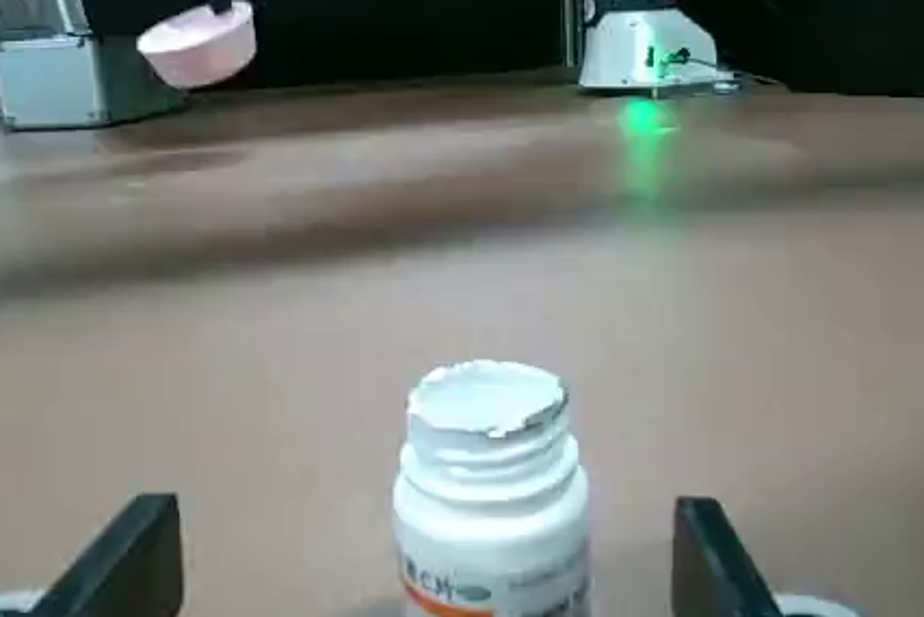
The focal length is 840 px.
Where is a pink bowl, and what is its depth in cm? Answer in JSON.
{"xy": [198, 48], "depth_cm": 68.8}
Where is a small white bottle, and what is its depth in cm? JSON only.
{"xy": [490, 494], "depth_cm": 13.0}
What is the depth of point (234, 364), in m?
0.303
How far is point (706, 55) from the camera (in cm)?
119.5
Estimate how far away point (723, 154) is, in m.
0.670
